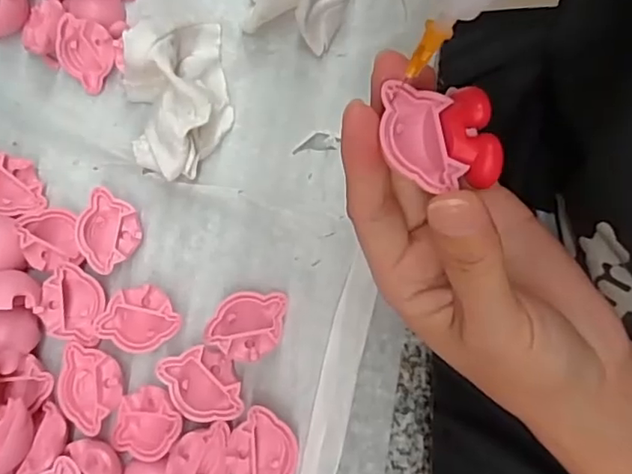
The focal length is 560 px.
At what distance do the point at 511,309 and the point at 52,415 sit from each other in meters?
0.186

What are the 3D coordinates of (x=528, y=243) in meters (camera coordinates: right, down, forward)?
(0.078, 0.001, 0.219)

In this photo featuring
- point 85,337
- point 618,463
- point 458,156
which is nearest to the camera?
point 458,156

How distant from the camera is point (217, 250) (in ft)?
0.835

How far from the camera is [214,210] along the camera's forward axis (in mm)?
255

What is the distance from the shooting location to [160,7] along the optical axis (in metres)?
0.265

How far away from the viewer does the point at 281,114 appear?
26.2 centimetres

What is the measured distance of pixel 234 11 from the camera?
0.880ft

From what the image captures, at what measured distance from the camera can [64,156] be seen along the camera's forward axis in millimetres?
258

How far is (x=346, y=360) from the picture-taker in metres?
0.246

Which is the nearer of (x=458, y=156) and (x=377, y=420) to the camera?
(x=458, y=156)

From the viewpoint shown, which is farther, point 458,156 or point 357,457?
point 357,457

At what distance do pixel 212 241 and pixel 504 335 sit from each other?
130mm

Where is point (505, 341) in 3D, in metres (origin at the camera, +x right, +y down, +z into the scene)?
(0.057, 0.031, 0.183)

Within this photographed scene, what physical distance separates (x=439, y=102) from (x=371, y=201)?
0.038 m

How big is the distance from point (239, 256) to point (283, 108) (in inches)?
2.88

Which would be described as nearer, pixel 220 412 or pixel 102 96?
pixel 220 412

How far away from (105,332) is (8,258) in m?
0.055

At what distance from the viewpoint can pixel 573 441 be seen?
0.213 metres

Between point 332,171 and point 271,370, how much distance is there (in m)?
0.093

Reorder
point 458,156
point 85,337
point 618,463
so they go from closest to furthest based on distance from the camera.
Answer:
point 458,156, point 618,463, point 85,337

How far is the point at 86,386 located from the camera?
0.793 feet

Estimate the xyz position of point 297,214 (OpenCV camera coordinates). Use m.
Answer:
(-0.009, -0.011, 0.248)
